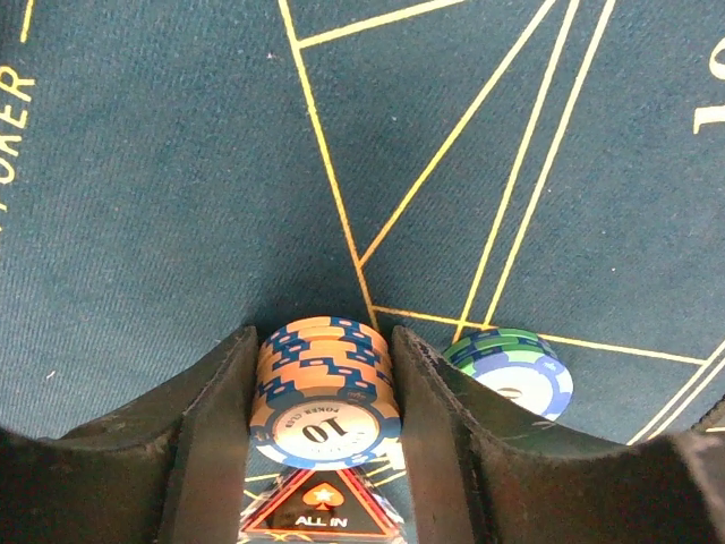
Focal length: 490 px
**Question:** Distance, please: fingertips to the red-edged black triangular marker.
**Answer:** 0.070 m

